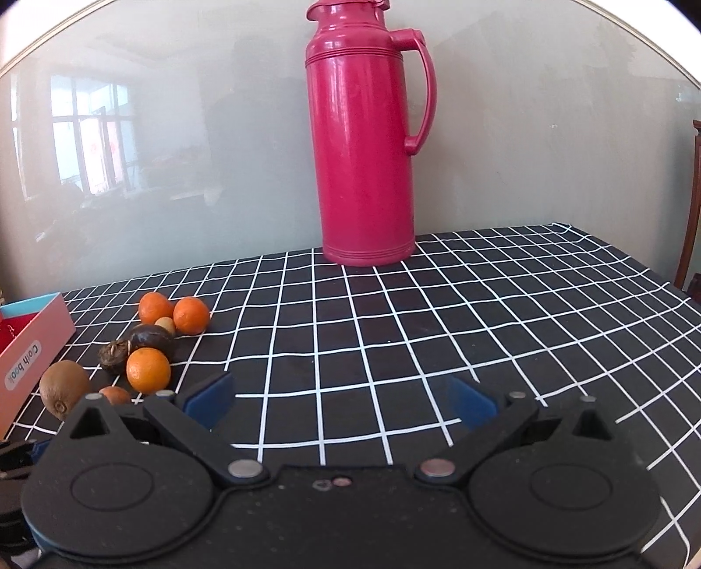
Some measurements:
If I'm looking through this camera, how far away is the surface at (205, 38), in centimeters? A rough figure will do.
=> 36cm
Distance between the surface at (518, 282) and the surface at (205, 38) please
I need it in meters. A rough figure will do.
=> 0.58m
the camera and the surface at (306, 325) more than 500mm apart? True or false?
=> false
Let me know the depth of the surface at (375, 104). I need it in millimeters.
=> 340mm
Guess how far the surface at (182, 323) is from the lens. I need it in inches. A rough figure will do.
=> 12in
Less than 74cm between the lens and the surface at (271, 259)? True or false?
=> true
